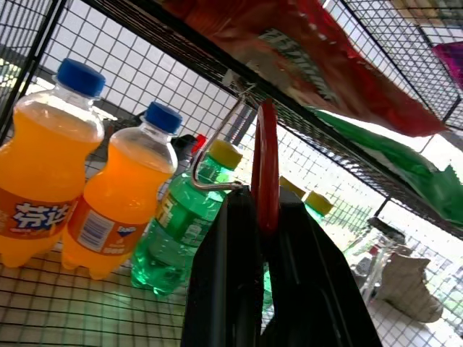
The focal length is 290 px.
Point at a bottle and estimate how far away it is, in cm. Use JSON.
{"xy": [58, 129], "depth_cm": 20.0}
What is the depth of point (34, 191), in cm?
20.1
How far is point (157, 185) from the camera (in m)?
0.247
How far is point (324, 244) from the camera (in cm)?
6.9
